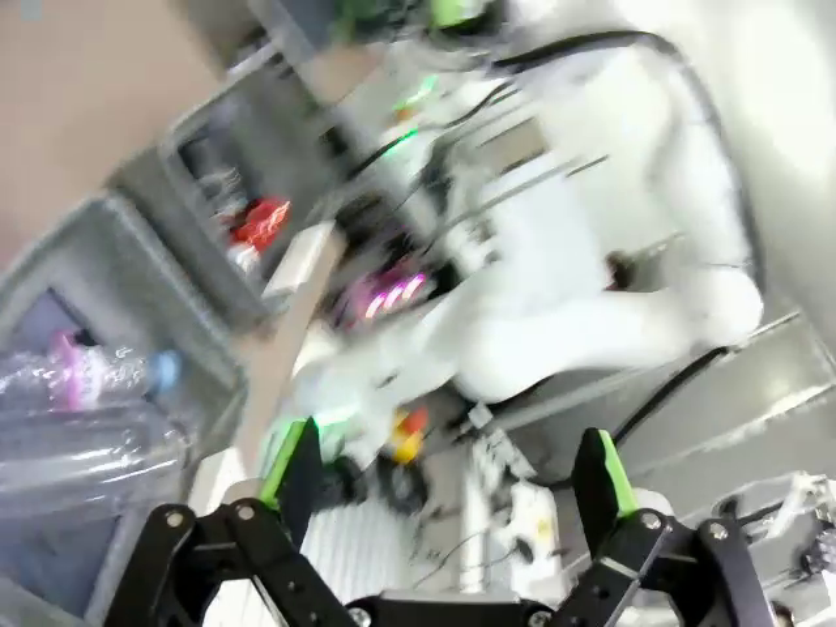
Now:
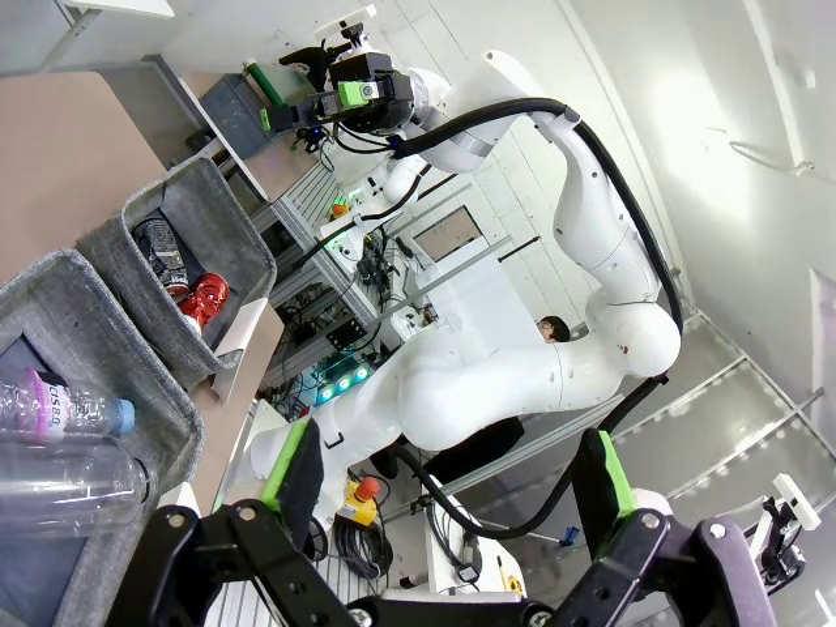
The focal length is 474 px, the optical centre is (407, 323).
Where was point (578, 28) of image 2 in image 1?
out of view
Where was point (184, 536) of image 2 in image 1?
on the gripper
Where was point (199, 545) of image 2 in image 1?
on the gripper
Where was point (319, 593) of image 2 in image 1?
on the gripper
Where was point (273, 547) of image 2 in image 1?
on the gripper
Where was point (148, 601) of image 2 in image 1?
on the gripper
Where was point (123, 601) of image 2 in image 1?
on the gripper
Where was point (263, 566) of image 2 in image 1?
on the gripper
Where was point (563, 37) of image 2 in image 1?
out of view
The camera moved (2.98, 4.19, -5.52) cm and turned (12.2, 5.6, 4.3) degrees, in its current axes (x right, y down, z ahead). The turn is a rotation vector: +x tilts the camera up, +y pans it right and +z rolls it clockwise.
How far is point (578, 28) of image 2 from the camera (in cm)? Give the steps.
Same point in image 1: out of view, so can't triangulate
Depth by eye ≈ 190.0 cm
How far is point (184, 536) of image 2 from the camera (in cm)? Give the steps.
Same point in image 1: it moves with the camera, so can't triangulate
Depth by eye ≈ 9.0 cm
